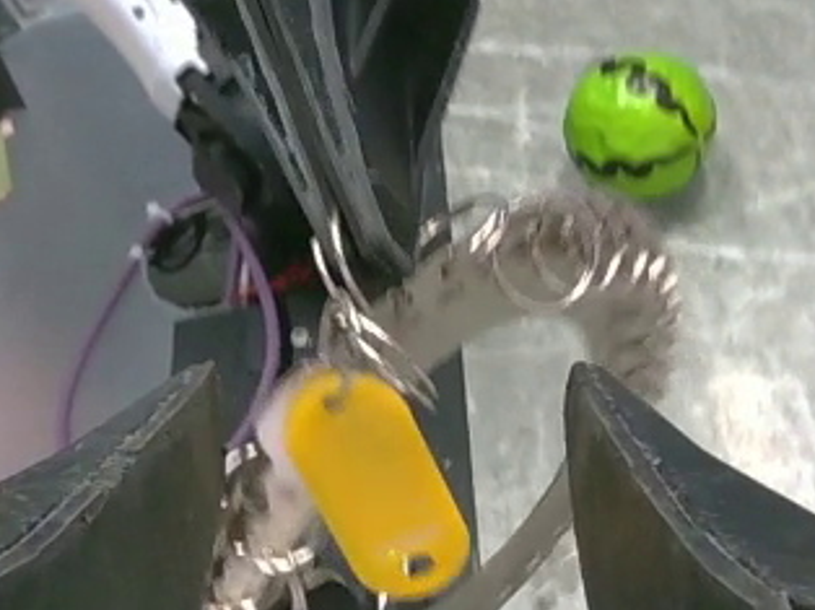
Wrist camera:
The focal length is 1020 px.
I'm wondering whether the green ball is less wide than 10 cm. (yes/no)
yes

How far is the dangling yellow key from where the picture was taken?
~18.0 cm

